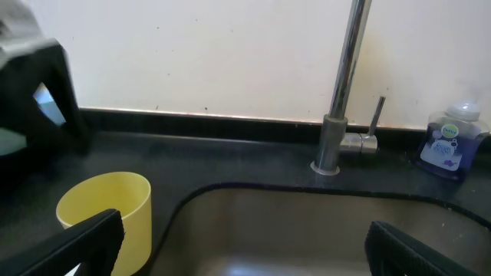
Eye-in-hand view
Would the soap bottle at column 457, row 131 need a longer hook than the yellow cup to pull it in to the camera?
Options: no | yes
Answer:
yes
Where, right or left, would the soap bottle at column 457, row 131 be in a top-bottom flipped copy of the picture?
Options: left | right
Answer:
right
Cutting the photo along a vertical line between the faucet and the soap bottle at column 457, row 131, which half, left or right, would the faucet end up in?
Options: right | left
Answer:
left
Scanning the image like a line of English text, which would you come to first, the yellow cup or the faucet?
Options: the yellow cup | the faucet
Answer:
the yellow cup
